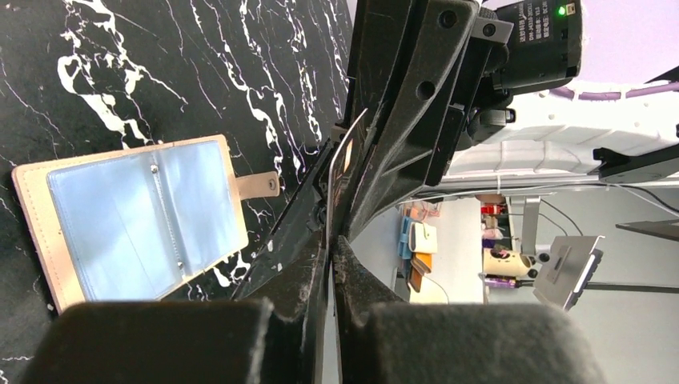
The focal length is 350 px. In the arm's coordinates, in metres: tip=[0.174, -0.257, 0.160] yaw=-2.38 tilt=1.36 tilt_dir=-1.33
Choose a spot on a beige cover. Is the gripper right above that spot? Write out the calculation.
Beige cover: pixel (29, 174)
Going straight down, the gripper lands at: (108, 237)
Error right in the picture ~ -0.042 m
Error up in the picture ~ 0.032 m
Picture right, in the arm's axes = (cos(yaw), sin(yaw)) = (cos(-2.38), sin(-2.38)) = (-0.724, -0.690)
Picture up, in the arm's axes = (-sin(yaw), cos(yaw)) = (0.690, -0.724)
Move = error right * picture right + error up * picture up = -0.042 * (-0.724, -0.690) + 0.032 * (0.690, -0.724) = (0.052, 0.006) m
New position = tip + move = (0.174, -0.257) + (0.052, 0.006) = (0.226, -0.251) m
Distance to move = sqrt(0.052**2 + 0.006**2) = 0.052 m
Lined up (within 0.02 m)? 0.052 >= 0.02, so no
